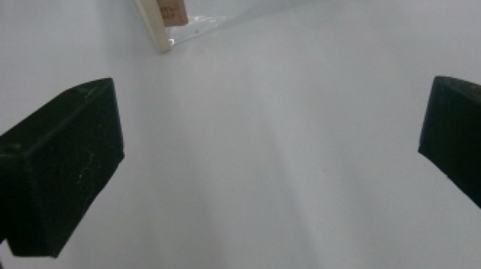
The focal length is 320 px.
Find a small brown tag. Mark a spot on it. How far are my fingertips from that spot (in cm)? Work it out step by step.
Where the fingertips would meet: pixel (273, 119), depth ≈ 11.2 cm
Small brown tag: pixel (168, 10), depth ≈ 21.6 cm
Forward = object depth − fingertip depth = 21.6 − 11.2 = 10.4 cm
Right of the fingertips ≈ -6.3 cm
Down from the fingertips ≈ -6.7 cm
Total distance = √(forward² + right² + down²) = √(10.4² + (-6.3)² + (-6.7)²) = 13.9 cm
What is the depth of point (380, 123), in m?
0.231
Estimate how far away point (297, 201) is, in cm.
21.5
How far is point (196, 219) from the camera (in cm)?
21.3
